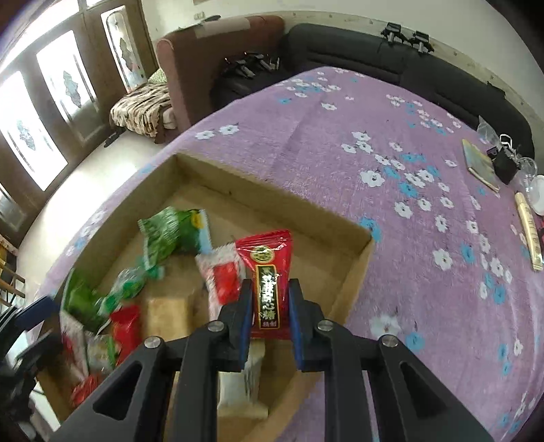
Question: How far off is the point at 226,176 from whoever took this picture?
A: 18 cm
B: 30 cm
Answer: A

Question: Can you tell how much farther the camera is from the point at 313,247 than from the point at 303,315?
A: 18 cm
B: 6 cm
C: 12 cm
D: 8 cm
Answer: D

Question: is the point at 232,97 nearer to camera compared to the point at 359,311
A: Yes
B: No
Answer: B

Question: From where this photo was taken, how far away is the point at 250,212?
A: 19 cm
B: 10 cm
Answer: A

